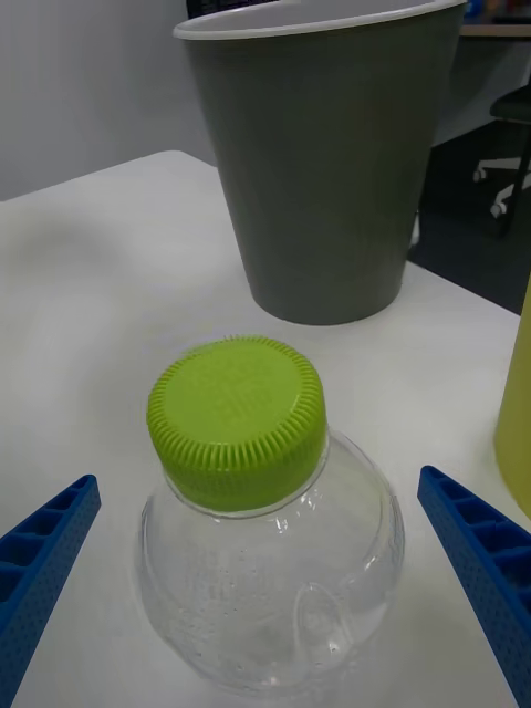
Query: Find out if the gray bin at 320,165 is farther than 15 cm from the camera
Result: yes
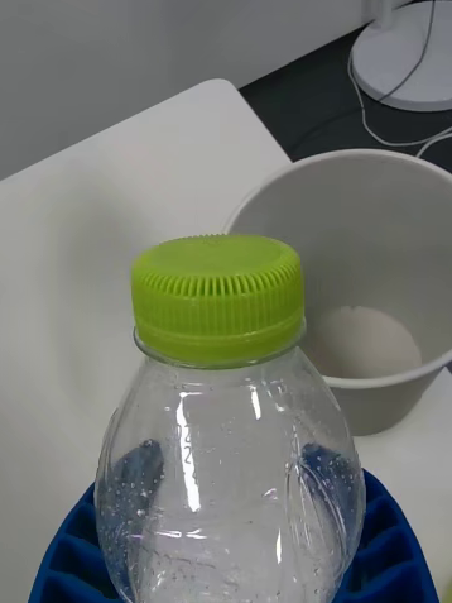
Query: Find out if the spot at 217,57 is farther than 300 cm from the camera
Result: no
